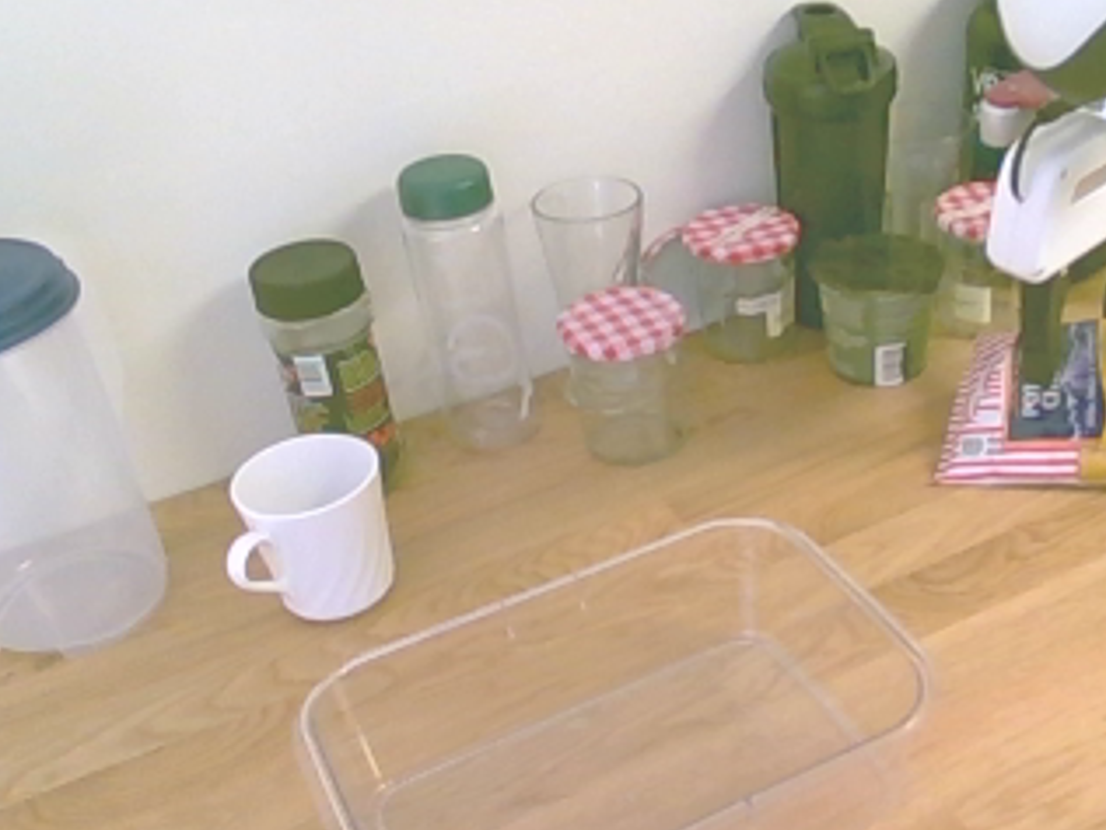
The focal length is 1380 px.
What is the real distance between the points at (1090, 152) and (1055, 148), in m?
0.024
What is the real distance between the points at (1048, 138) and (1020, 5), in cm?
12.4
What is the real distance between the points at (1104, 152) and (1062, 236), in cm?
4.9
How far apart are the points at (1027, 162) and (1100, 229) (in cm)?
8.6
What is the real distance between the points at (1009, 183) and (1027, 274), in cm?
5.3
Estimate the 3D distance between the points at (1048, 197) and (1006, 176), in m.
0.027
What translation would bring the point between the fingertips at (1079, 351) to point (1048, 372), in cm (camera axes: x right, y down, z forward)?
-2.9, 1.7, -3.7
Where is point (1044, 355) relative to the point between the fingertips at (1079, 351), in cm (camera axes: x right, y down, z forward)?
-3.3, 0.7, -4.5
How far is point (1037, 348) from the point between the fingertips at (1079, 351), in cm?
5.8
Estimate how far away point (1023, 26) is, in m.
0.616
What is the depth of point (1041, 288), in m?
0.803
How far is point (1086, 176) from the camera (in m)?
0.752
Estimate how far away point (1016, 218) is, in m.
0.743
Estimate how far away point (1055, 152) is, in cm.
72.4
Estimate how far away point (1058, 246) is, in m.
0.759
